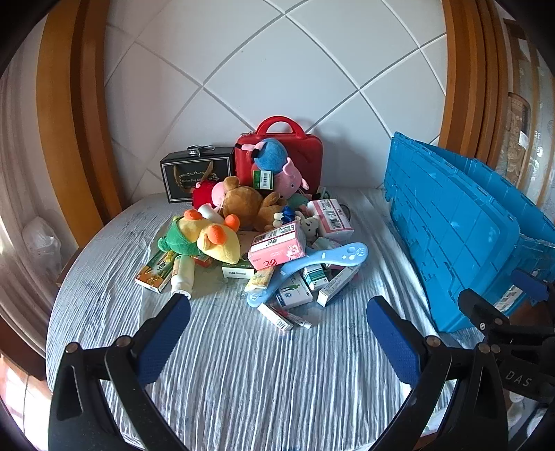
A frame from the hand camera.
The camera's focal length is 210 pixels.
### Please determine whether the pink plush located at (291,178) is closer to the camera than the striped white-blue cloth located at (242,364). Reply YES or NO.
NO.

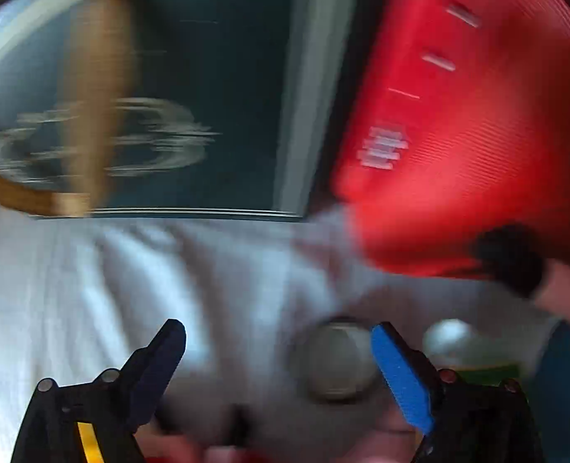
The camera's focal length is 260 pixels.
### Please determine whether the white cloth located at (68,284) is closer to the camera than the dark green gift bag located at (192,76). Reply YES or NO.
NO.

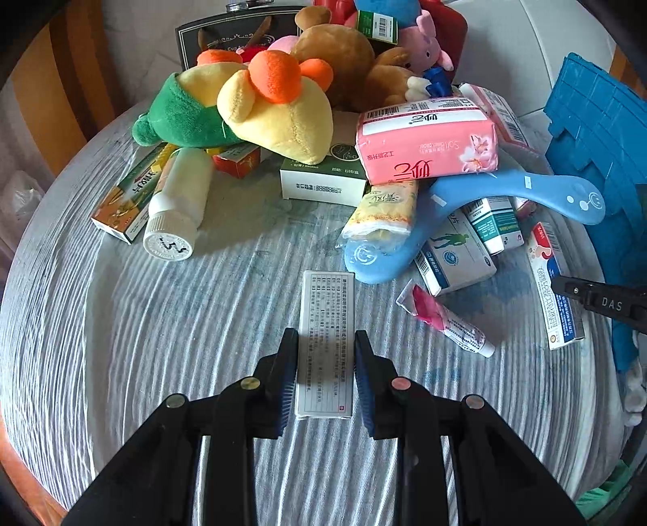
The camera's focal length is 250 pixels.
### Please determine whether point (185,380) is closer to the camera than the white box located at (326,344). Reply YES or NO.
NO.

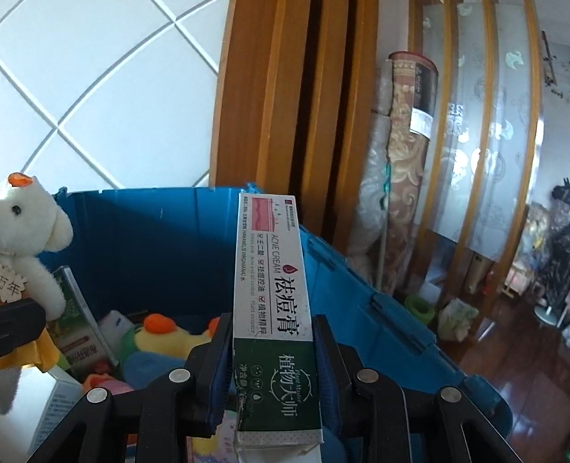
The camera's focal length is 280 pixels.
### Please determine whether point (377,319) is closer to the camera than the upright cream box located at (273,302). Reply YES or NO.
NO.

